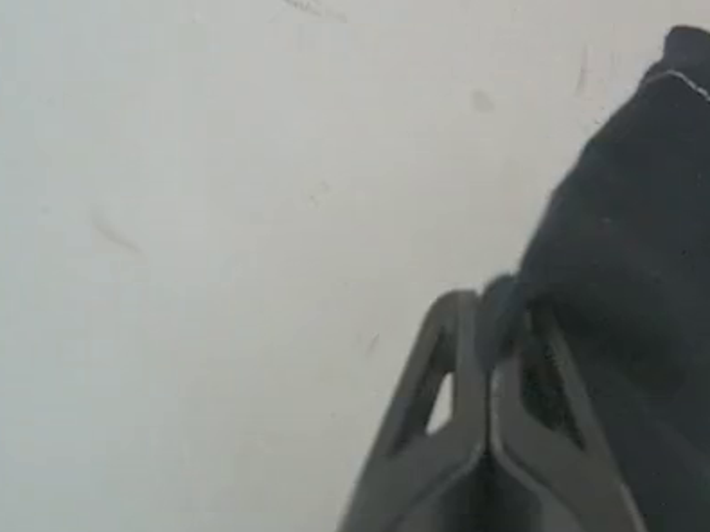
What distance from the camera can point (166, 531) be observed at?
546mm

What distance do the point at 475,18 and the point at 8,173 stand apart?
0.765 feet

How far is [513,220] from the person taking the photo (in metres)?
0.51

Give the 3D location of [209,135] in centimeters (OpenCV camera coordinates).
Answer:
(-7.0, -6.4, 44.7)

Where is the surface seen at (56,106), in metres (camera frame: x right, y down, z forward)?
(-0.132, -0.072, 0.423)

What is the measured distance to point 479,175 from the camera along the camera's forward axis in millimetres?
496

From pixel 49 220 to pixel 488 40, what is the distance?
23.1 cm

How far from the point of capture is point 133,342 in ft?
1.60

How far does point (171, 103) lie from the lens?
0.43 m

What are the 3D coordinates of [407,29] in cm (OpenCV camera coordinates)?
(2.5, -12.0, 44.8)

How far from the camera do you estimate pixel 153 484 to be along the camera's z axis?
0.53 metres

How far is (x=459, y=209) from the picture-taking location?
1.646 ft

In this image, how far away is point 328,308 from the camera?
0.51m

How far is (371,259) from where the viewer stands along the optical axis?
50.1 cm

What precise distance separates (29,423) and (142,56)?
19.9cm
